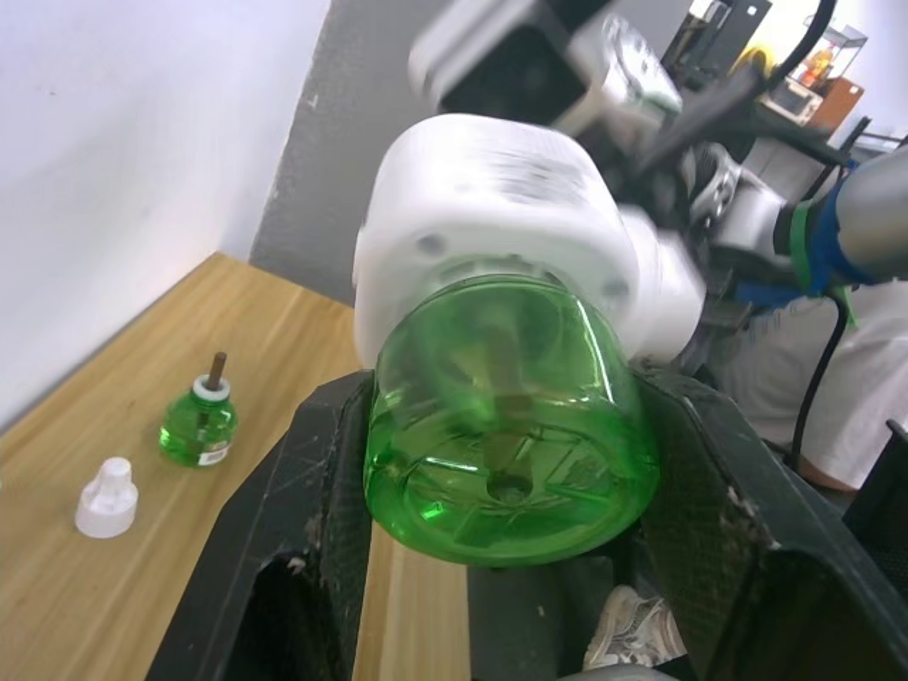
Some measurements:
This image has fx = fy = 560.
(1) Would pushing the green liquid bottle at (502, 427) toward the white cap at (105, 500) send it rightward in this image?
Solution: No.
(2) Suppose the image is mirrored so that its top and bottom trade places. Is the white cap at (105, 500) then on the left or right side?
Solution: Left.
